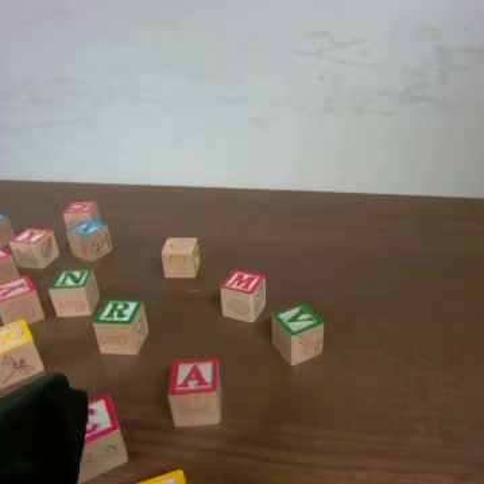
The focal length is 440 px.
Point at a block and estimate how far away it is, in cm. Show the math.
Location: (193, 384)
Edges: (194, 359), (194, 425)
Size in pixels = 425 - 359 = 66 px
True size ≈ 4.2 cm
Depth = focal length · true size / size in pixels = 440 · 4.2 / 66 = 28.0 cm
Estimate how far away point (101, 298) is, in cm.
40.5
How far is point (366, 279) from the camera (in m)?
0.43
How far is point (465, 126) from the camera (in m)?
0.56
